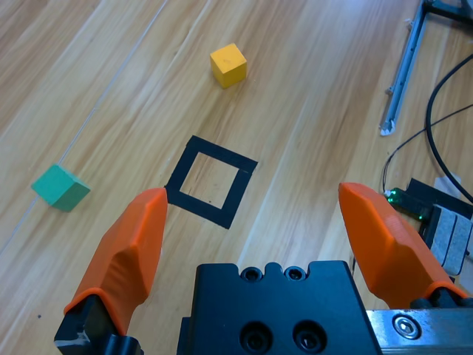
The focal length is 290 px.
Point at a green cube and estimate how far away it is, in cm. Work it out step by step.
Position in the image: (58, 186)
Endpoints: (45, 173), (76, 204)
Apparent size = √((76 - 45)² + (204 - 173)²) = 44 px
True size ≈ 5.3 cm
Depth = focal length · true size / apparent size = 290 · 5.3 / 44 = 34.9 cm
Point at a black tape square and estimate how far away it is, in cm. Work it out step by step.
Position in the image: (222, 216)
Endpoints: (176, 167), (242, 195)
Apparent size = √((242 - 176)² + (195 - 167)²) = 72 px
True size ≈ 10.0 cm
Depth = focal length · true size / apparent size = 290 · 10.0 / 72 = 40.3 cm
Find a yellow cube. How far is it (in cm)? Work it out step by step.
Position in the image: (227, 61)
Endpoints: (221, 49), (237, 82)
Apparent size = √((237 - 221)² + (82 - 49)²) = 37 px
True size ≈ 5.2 cm
Depth = focal length · true size / apparent size = 290 · 5.2 / 37 = 40.8 cm
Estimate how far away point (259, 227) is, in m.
0.38
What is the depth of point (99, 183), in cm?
39.7
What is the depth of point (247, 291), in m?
0.07
